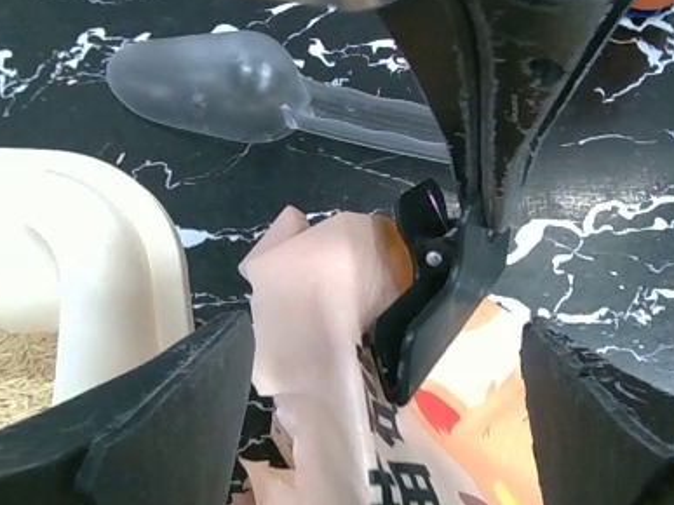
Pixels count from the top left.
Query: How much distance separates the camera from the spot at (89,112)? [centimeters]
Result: About 40.5 cm from the camera.
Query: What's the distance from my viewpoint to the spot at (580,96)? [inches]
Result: Close to 15.0 in.
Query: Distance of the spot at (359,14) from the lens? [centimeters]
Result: Maybe 41.5 cm.
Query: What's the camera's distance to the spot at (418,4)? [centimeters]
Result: 12.7 cm, roughly.
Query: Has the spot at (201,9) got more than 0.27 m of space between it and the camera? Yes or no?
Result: yes
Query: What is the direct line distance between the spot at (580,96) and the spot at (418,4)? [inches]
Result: Around 11.3 in.
